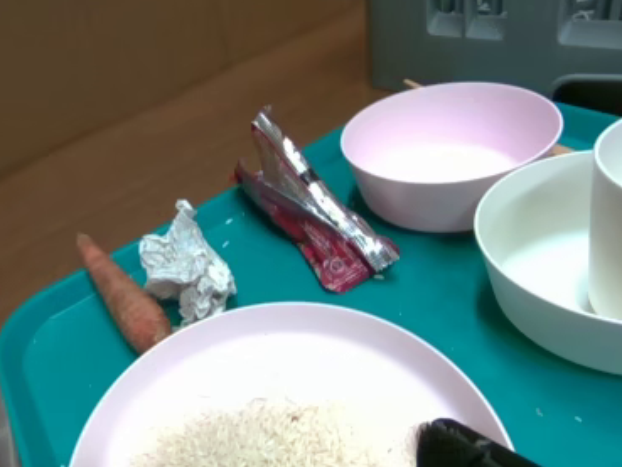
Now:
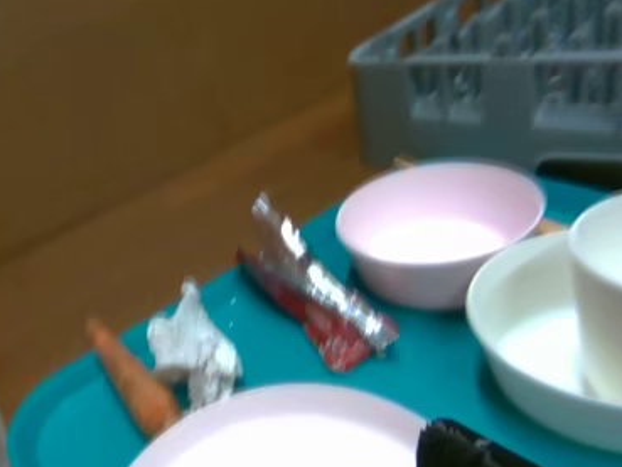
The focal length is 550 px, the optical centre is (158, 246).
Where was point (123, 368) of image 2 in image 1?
[113, 283]
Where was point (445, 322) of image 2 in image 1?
[449, 245]
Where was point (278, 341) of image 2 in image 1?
[274, 261]
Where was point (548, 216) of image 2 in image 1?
[562, 140]
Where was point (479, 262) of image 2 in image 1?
[490, 182]
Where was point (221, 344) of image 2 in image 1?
[215, 262]
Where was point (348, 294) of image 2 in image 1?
[348, 214]
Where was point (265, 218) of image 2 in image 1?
[266, 132]
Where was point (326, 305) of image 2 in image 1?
[325, 225]
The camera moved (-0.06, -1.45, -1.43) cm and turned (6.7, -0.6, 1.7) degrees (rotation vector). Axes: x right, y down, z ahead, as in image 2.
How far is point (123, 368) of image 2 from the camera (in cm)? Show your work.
Same point in image 1: (113, 283)
Lens distortion: small
With the camera's turn undone = (113, 283) rotated by (-6.7, 0.6, -1.7) degrees = (120, 350)
Disparity in y = 350 - 368 = -18 px
Pixels from centre = 350 - 246 = 104 px
Depth = (focal length * move down - pixels from centre * move ahead) / disparity = (550 * (-1.45) - 104 * (-1.43)) / (-18) = (-797.5 - (-148.72)) / (-18) = -648.78 / (-18) = 36.0 cm
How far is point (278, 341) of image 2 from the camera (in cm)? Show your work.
Same point in image 1: (274, 261)
Lens distortion: small
With the camera's turn undone = (274, 261) rotated by (-6.7, 0.6, -1.7) degrees = (283, 322)
Disparity in y = 322 - 341 = -19 px
Pixels from centre = 322 - 246 = 76 px
Depth = (focal length * move down - pixels from centre * move ahead) / disparity = (550 * (-1.45) - 76 * (-1.43)) / (-19) = (-797.5 - (-108.68)) / (-19) = -688.82 / (-19) = 36.3 cm
